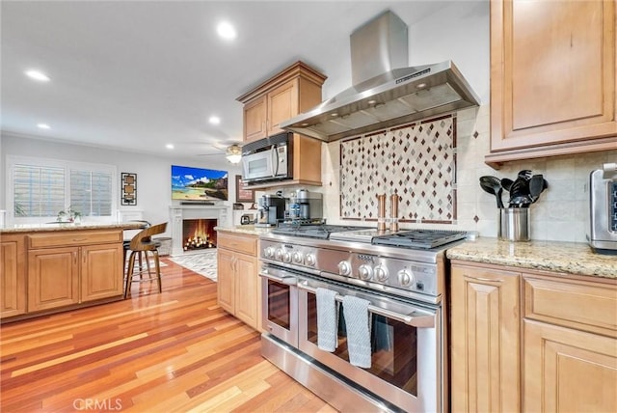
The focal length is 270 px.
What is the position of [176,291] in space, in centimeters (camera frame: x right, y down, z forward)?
(-169, 110, 341)

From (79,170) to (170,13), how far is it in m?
5.02

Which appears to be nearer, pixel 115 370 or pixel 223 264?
pixel 115 370

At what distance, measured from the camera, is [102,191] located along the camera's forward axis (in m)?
5.47

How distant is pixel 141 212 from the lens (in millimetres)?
5828

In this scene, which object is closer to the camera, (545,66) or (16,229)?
(545,66)

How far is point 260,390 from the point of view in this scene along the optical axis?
5.19 ft

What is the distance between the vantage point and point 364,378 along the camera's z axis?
1330 mm

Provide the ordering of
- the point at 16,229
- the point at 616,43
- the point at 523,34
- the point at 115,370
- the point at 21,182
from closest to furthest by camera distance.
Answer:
the point at 616,43, the point at 523,34, the point at 115,370, the point at 16,229, the point at 21,182

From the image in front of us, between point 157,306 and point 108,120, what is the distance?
2.85m

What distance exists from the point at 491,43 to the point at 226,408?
2.32 meters

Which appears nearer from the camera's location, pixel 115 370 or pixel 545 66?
pixel 545 66

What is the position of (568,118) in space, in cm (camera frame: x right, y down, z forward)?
(110, -37, 112)

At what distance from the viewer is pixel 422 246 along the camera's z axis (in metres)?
1.14

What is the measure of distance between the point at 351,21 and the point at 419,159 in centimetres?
106

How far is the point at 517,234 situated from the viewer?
1396mm

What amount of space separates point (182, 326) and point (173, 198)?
4.60m

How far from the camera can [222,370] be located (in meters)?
1.77

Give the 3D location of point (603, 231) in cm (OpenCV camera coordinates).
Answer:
(112, 9, 100)

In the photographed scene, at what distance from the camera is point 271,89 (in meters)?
2.64

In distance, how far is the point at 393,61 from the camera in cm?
183

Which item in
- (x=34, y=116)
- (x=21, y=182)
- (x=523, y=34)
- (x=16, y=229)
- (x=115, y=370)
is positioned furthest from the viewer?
(x=21, y=182)

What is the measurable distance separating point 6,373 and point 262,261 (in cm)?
180
